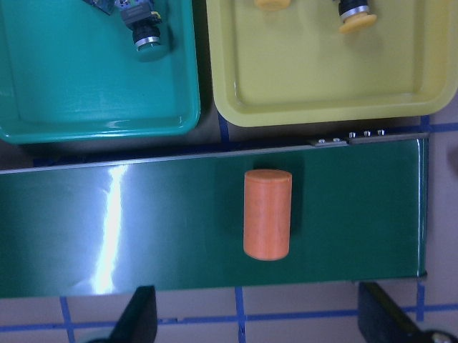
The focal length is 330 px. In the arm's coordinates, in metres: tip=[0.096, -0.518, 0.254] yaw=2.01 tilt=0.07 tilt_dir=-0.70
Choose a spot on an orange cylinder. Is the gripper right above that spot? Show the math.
Orange cylinder: pixel (268, 186)
Spot straight below the gripper: (254, 211)
Offset right in the picture ≈ 0.013 m
Offset up in the picture ≈ 0.025 m
Picture right, in the arm's axes = (cos(yaw), sin(yaw)) = (cos(2.01), sin(2.01)) = (-0.425, 0.905)
Picture up, in the arm's axes = (-sin(yaw), cos(yaw)) = (-0.905, -0.425)
Move = offset right * picture right + offset up * picture up = 0.013 * (-0.425, 0.905) + 0.025 * (-0.905, -0.425) = (-0.028, 0.001) m
Goal = tip + move = (0.096, -0.518) + (-0.028, 0.001) = (0.068, -0.517) m
Distance to move = sqrt((-0.028)^2 + 0.001^2) = 0.028 m
Lined up (within 0.02 m)? 0.028 >= 0.02, so no
